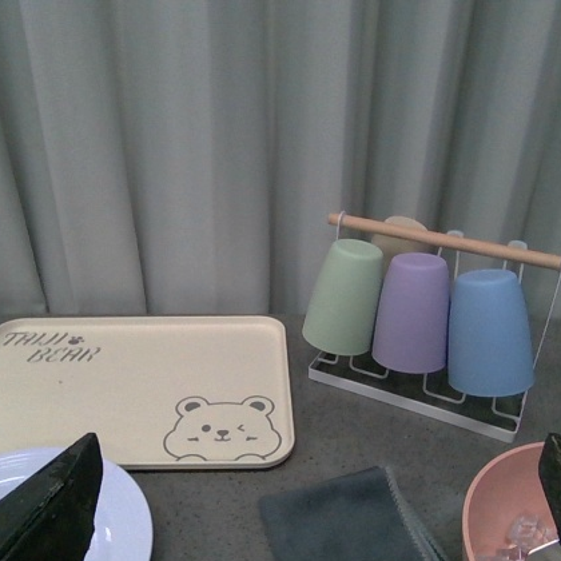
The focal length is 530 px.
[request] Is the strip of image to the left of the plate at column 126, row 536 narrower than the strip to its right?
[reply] yes
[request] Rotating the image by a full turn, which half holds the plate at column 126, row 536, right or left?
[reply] left
